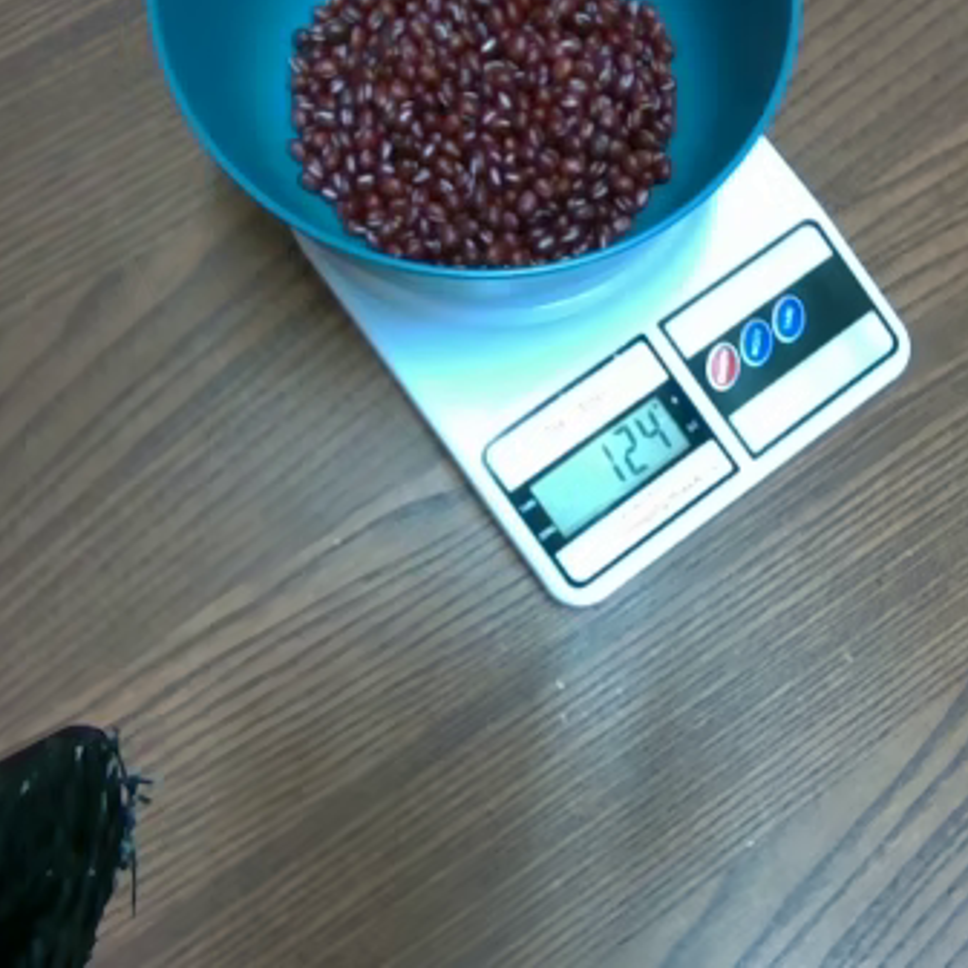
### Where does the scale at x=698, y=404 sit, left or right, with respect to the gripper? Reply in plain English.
I'm going with right.

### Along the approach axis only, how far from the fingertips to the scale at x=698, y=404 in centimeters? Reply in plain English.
Around 21.4 centimetres forward.

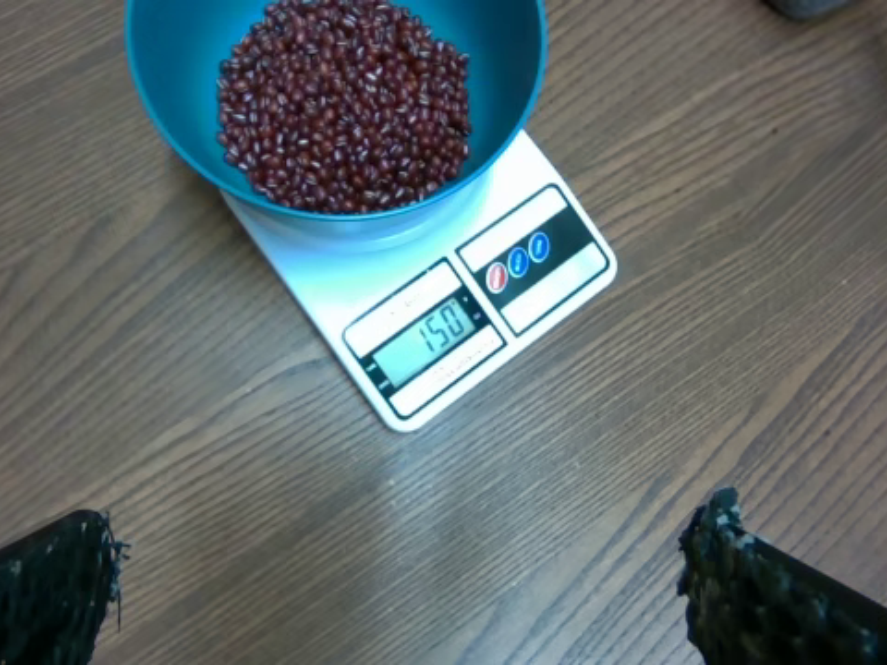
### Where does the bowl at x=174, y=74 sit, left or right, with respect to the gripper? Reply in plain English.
I'm going with left.

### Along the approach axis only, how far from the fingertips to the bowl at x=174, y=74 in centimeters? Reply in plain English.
Around 20.7 centimetres forward.

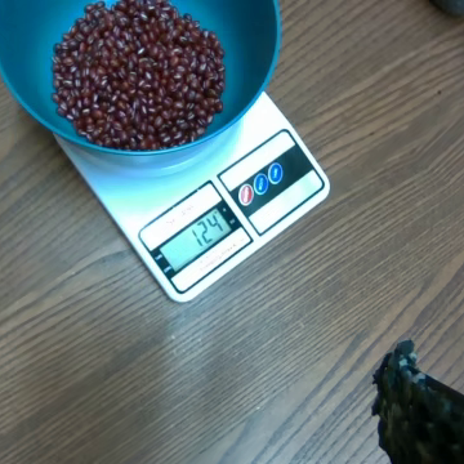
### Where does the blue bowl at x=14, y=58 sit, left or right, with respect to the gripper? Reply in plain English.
I'm going with left.

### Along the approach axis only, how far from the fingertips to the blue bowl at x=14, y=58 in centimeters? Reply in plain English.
Around 19.5 centimetres forward.

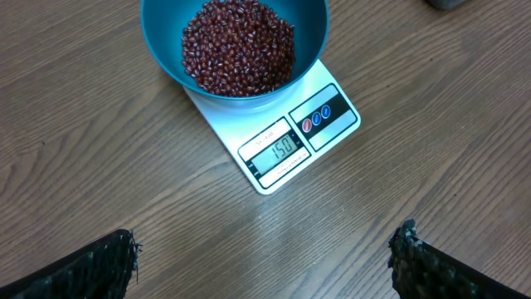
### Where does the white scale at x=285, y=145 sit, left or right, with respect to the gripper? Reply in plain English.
I'm going with right.

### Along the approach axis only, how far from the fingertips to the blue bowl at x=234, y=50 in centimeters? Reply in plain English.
Around 22.3 centimetres forward.

